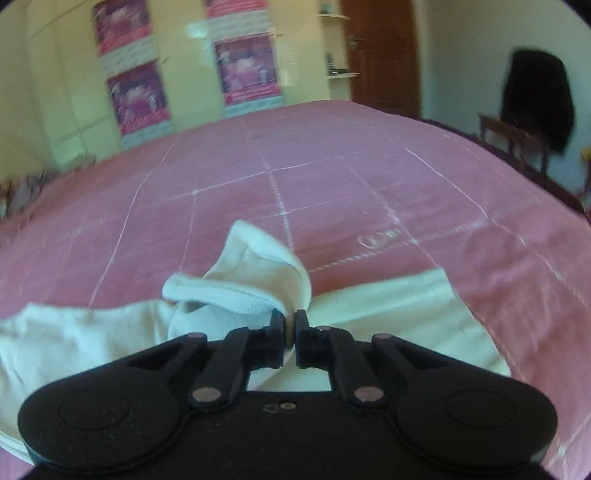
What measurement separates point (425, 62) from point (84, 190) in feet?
9.66

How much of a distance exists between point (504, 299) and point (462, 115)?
8.279 feet

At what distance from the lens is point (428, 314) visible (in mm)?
218

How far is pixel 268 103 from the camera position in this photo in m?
1.70

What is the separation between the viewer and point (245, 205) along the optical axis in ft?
1.47

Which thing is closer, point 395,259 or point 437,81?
point 395,259

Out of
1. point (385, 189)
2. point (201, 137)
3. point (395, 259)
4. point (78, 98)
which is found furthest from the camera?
point (78, 98)

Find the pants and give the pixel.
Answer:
(255, 280)

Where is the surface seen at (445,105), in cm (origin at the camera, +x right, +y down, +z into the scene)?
(149.9, -140.7, 206.9)

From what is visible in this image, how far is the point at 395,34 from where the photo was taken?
1.84 meters

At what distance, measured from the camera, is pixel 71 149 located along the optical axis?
1440 mm

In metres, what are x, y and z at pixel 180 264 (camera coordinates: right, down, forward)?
(-0.150, 0.018, 0.357)

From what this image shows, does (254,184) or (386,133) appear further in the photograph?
(386,133)

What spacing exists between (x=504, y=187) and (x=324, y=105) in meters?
0.89

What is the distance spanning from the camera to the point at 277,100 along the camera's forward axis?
1.69 m

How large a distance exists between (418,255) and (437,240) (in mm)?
41

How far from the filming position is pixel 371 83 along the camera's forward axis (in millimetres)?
2120

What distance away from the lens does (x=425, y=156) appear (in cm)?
49.2
